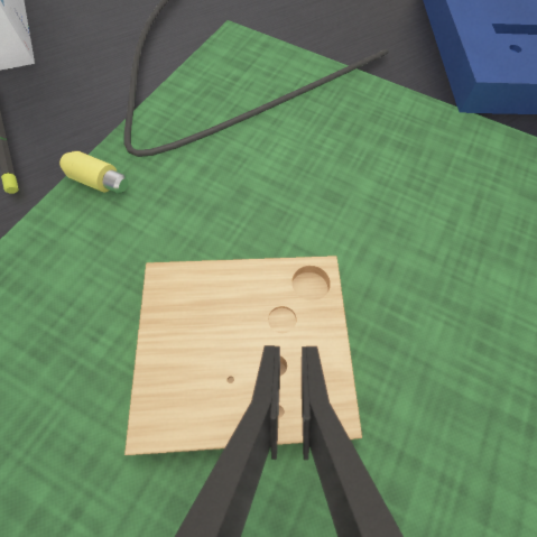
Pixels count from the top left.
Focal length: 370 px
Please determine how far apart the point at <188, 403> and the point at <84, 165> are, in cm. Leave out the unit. 18.4
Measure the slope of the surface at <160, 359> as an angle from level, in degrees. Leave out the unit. 0
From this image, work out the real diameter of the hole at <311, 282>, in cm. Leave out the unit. 2.5
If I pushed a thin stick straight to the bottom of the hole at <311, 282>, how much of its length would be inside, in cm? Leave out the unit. 1.0
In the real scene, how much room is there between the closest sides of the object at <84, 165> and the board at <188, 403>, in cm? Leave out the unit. 7.0
